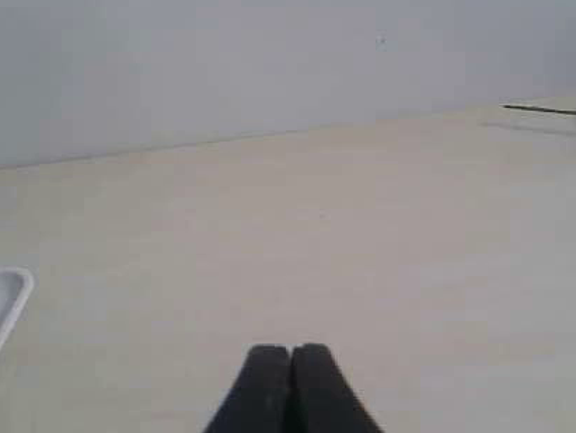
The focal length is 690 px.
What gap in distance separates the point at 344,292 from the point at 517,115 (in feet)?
0.988

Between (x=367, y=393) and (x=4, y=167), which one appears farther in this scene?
(x=4, y=167)

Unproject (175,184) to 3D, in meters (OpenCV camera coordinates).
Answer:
(-0.099, -0.029, 0.608)

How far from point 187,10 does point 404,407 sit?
41.8 cm

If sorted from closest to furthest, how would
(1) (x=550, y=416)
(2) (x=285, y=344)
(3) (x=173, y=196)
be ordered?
(1) (x=550, y=416), (2) (x=285, y=344), (3) (x=173, y=196)

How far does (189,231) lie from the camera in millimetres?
538

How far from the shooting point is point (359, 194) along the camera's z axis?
55.7 centimetres

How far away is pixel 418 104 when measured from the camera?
2.202 feet

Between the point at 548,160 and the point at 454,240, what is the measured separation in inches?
5.55

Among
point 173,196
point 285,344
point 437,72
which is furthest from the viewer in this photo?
point 437,72

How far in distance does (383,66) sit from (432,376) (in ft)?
1.161

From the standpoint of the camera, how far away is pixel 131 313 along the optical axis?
45.9cm

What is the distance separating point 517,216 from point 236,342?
0.746 feet

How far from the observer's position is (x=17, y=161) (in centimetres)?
71.1

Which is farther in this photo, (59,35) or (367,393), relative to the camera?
(59,35)

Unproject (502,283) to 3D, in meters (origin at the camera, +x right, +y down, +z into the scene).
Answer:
(0.135, 0.042, 0.439)

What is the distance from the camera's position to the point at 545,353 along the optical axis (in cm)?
38.4

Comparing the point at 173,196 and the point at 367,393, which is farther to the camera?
the point at 173,196

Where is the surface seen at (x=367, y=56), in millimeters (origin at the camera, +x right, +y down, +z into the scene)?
(75, -149, 644)

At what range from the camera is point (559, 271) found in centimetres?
44.3

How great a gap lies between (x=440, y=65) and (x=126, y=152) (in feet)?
1.046

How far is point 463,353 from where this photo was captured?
390 millimetres

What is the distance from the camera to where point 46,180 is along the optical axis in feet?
2.115
